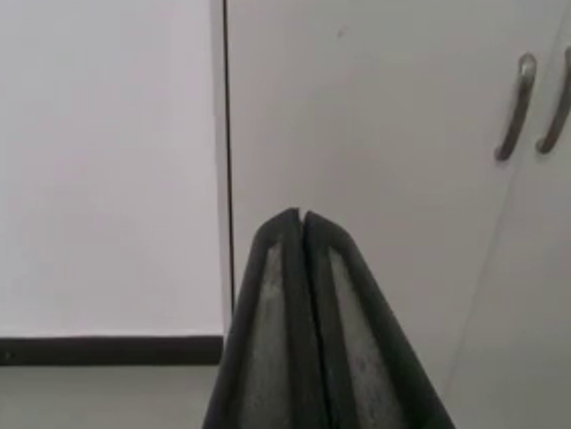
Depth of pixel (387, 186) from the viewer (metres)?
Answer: 0.67 m
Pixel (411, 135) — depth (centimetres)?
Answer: 64 cm
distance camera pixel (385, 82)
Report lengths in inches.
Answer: 24 in
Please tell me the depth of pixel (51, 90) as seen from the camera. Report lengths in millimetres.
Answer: 930 mm
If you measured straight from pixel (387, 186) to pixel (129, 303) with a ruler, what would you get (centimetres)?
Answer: 68 cm
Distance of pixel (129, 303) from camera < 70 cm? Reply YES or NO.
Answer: NO
